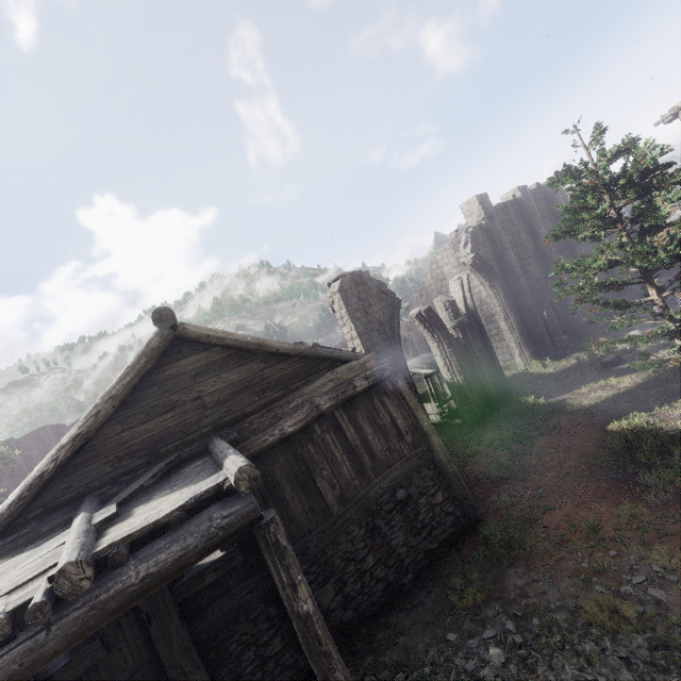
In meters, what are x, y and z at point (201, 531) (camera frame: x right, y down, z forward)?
(-1.98, 2.72, 4.84)

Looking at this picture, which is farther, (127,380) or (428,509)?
(428,509)

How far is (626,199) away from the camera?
9617 millimetres

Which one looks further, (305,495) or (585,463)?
(585,463)

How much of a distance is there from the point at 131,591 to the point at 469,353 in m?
16.0

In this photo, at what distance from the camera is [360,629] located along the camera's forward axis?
740cm

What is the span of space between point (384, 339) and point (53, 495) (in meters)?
10.5

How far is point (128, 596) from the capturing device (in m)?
4.34

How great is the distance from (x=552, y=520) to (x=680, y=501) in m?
2.51

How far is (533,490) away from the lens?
9664mm

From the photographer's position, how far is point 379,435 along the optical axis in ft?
28.6

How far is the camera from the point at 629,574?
20.4 feet

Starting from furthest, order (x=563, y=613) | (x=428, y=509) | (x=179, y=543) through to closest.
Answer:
(x=428, y=509) → (x=563, y=613) → (x=179, y=543)

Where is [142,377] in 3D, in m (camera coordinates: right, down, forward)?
(-3.90, 0.72, 6.70)

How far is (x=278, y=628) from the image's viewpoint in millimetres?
6828

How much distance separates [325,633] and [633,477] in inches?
330

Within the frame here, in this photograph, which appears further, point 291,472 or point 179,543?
point 291,472

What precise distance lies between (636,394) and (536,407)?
11.4ft

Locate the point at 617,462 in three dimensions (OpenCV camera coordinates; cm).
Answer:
(755, 332, 927)

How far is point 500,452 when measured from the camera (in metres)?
12.6

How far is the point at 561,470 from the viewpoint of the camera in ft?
32.9

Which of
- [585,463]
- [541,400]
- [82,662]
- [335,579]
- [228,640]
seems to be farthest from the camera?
[541,400]

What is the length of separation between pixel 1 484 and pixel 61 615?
66641mm
